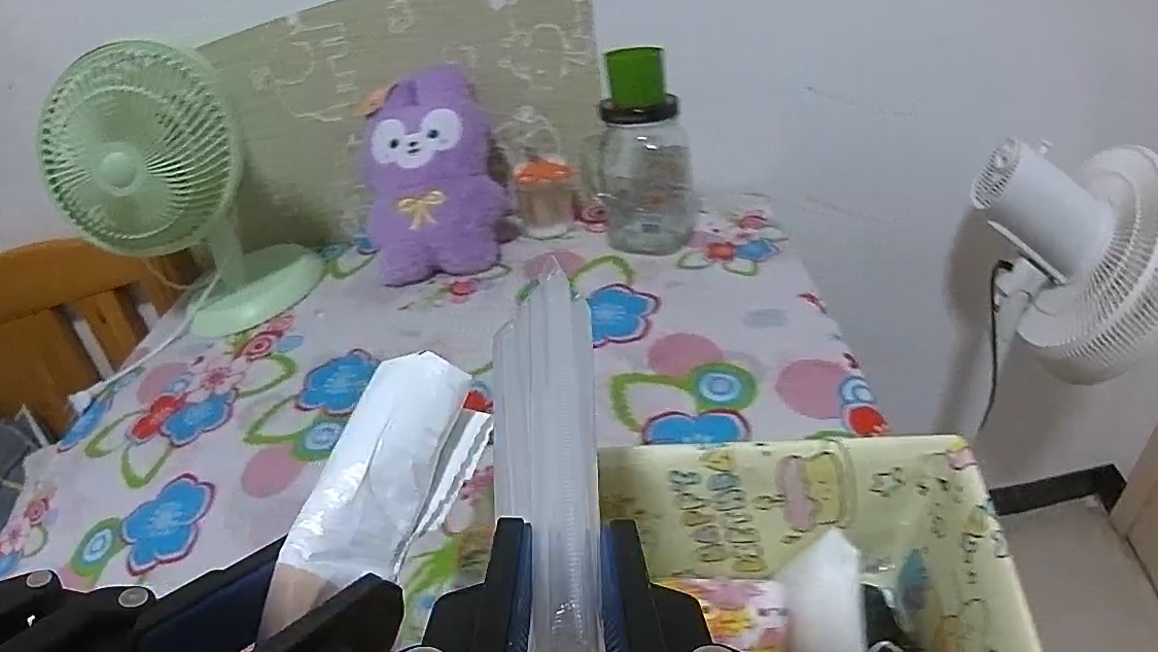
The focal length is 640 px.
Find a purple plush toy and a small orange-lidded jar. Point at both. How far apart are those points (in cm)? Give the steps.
Purple plush toy: at (429, 196), depth: about 56.8 cm
Small orange-lidded jar: at (545, 196), depth: about 61.3 cm
Offset in the image plane: about 10.7 cm
Depth offset = 61.3 - 56.8 = 4.5 cm
Straight-line distance = sqrt(offset in the image plane^2 + depth offset^2) = sqrt(10.7^2 + 4.5^2) = 11.6 cm
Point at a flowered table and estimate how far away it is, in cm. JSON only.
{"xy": [723, 361], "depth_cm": 44.1}
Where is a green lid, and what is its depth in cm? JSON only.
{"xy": [636, 78], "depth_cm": 49.2}
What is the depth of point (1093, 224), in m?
0.473
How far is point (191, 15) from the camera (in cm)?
55.2
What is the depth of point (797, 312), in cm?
47.6
